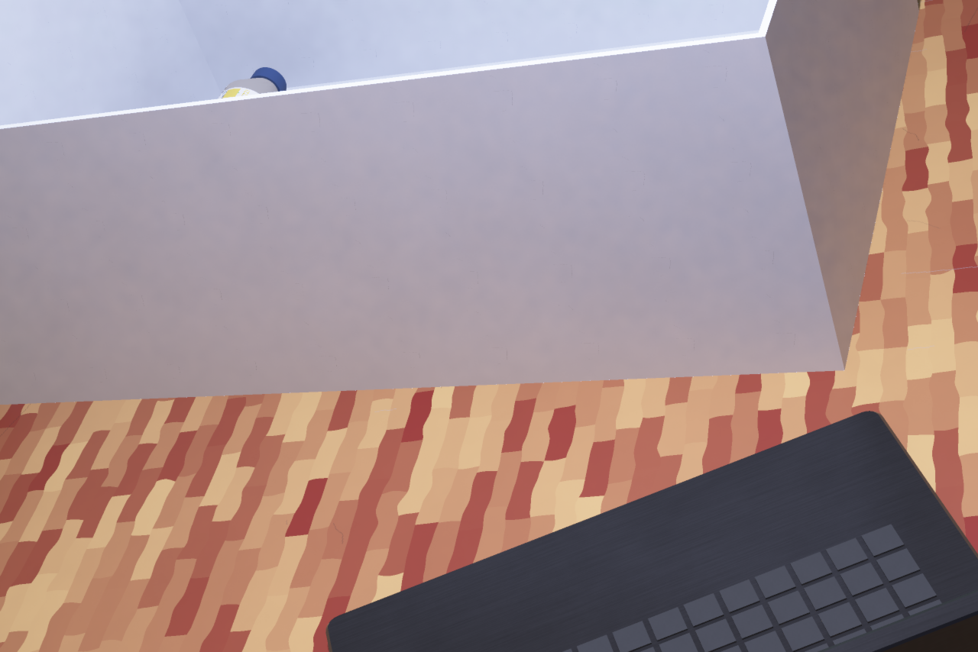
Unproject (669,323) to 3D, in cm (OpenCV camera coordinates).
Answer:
(10.4, -0.2, 100.5)

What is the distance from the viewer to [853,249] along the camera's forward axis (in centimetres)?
102.7

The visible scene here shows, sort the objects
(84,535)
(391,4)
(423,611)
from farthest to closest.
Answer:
(391,4), (84,535), (423,611)

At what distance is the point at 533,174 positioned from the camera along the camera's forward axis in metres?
0.962

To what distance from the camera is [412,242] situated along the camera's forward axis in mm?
1021

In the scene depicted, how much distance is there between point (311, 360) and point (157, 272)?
11.1 centimetres

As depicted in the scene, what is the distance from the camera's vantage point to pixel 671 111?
2.984 feet

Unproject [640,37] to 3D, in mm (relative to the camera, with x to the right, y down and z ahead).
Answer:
(118, -224, 1353)

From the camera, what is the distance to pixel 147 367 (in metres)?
1.161

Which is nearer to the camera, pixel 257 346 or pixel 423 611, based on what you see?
pixel 423 611

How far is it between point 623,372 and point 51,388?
0.416 metres

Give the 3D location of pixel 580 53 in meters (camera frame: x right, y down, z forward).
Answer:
(0.072, -0.215, 1.376)

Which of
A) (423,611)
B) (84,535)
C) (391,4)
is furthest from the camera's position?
(391,4)

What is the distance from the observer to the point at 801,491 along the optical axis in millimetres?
907

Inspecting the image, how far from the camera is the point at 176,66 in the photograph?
1450mm

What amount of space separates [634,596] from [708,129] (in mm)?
245

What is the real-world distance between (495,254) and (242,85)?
1.505 ft

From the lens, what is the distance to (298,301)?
3.544 ft

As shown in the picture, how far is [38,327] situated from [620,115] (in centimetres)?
45.9

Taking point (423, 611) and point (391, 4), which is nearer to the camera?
point (423, 611)

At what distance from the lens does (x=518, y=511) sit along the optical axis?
3.213 feet

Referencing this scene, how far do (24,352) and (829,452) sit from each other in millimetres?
564
